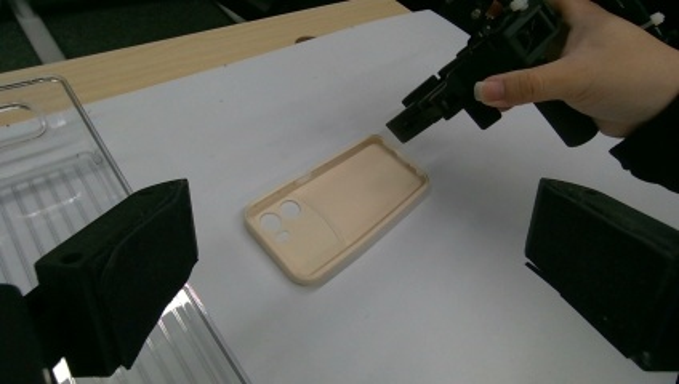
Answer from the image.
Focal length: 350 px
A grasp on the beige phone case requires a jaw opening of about 8.5cm.
